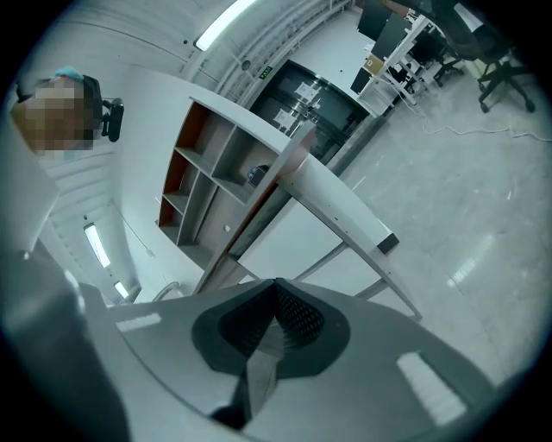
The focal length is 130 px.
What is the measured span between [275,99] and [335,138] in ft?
5.881

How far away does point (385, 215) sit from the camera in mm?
845

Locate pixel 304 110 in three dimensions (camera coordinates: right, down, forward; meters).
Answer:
(0.676, -2.506, 2.659)

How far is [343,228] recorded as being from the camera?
0.231 m

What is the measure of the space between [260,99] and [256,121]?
11.096 feet

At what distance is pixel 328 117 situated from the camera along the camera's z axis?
2.588 m

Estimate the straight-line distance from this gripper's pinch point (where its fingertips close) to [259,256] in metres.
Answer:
0.164

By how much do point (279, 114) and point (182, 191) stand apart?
322.3 cm

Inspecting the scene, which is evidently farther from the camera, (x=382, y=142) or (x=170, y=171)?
(x=382, y=142)

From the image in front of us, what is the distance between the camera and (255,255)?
26.4 cm

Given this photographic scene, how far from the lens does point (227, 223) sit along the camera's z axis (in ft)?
2.571

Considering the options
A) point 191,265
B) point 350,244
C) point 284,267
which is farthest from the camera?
point 191,265

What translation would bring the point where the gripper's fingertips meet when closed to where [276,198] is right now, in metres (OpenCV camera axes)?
(0.007, -0.080, 0.114)

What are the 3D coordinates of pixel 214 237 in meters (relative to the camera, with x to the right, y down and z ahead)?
(-0.432, 0.165, 0.857)

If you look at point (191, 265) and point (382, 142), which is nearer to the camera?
point (191, 265)

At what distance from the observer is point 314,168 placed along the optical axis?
0.569 meters

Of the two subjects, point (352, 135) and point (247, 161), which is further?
point (352, 135)

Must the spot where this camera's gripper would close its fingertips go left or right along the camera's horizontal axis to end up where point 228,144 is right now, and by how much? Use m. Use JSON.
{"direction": "left", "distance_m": 0.190}

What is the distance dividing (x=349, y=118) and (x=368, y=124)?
0.470m

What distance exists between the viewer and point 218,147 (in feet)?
2.015

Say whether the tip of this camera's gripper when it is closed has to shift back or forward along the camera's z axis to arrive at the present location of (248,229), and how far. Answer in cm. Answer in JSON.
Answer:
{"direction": "forward", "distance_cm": 14.9}

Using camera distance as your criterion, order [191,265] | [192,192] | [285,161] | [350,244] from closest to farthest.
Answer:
[285,161] < [350,244] < [192,192] < [191,265]

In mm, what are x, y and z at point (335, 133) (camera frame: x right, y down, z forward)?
(1434, -1940, 2693)

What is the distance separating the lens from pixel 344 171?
2532mm

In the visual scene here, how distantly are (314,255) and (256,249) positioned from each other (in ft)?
0.375

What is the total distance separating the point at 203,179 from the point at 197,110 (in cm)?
34.9

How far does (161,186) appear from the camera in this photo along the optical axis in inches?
32.95
